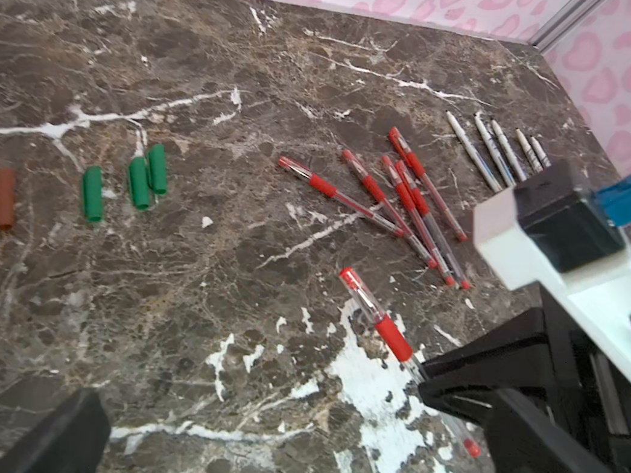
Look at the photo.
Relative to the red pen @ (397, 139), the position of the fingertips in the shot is lower.
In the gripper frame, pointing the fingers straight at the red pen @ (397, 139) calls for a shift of 135 millimeters to the right and 93 millimeters down.
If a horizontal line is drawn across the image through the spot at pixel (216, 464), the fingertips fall above it.
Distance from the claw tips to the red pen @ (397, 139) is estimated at 433 millimeters.
